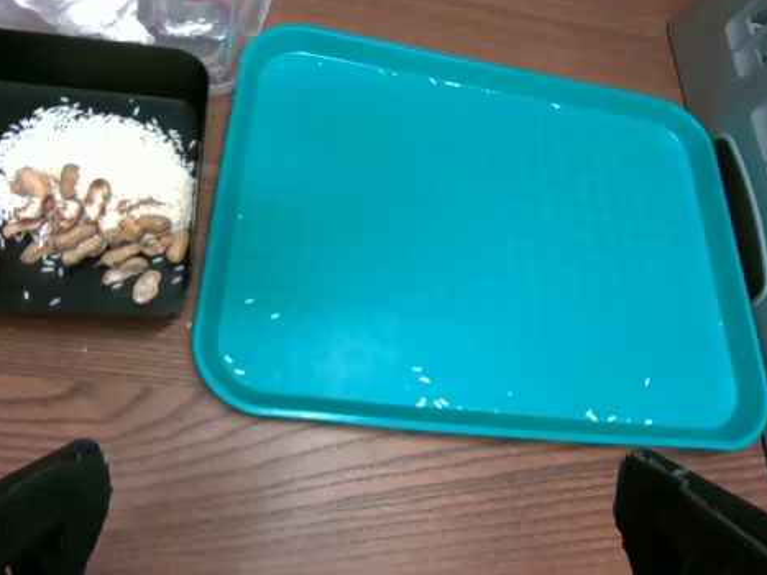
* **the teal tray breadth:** 0.41 m
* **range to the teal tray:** 0.39 m
